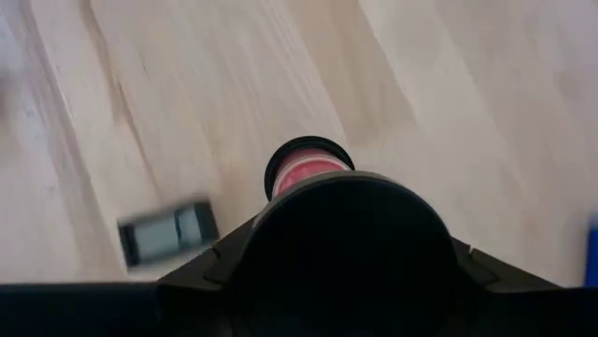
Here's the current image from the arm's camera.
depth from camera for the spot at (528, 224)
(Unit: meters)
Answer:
0.194 meters
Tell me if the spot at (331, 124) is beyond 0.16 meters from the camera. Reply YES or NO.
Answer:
YES
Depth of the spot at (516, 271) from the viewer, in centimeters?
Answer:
6.2 centimeters
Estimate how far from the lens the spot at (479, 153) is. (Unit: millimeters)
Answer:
200 millimeters
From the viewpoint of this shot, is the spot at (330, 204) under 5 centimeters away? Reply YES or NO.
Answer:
NO
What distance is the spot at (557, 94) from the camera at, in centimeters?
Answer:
19.9 centimeters
